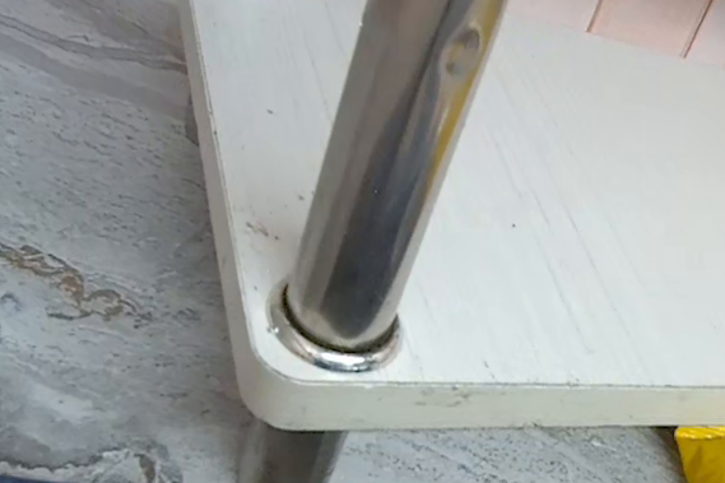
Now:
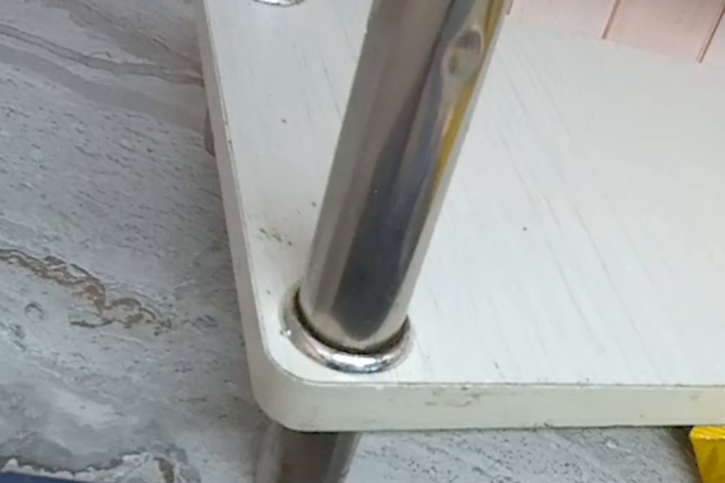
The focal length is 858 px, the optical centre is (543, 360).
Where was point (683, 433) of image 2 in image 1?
[669, 433]
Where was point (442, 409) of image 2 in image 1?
[431, 409]
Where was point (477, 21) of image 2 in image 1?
[476, 18]
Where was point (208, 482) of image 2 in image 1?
[190, 479]
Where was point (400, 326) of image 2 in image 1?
[390, 325]
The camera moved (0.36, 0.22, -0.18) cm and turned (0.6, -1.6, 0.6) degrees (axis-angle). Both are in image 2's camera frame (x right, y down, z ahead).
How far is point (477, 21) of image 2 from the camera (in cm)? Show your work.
Same point in image 1: (476, 18)
Lens distortion: small, but non-square pixels can throw off triangulation
Depth by eye ≈ 14.9 cm
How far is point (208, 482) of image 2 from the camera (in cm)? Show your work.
Same point in image 1: (190, 479)
Lens distortion: small, but non-square pixels can throw off triangulation
Depth by eye ≈ 23.2 cm
